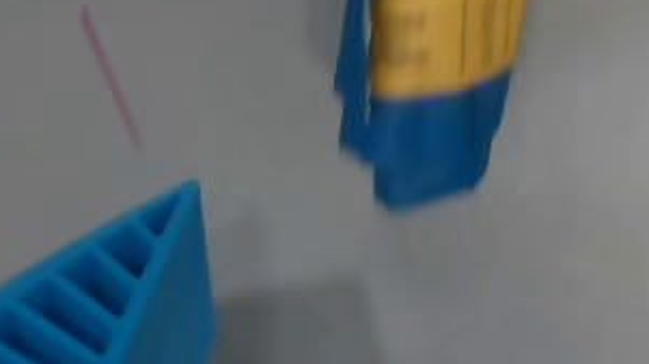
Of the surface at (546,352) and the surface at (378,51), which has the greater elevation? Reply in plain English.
It's the surface at (378,51).
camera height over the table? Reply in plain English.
It's 26.3 cm up.
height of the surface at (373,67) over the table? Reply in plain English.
It's 3.4 cm up.
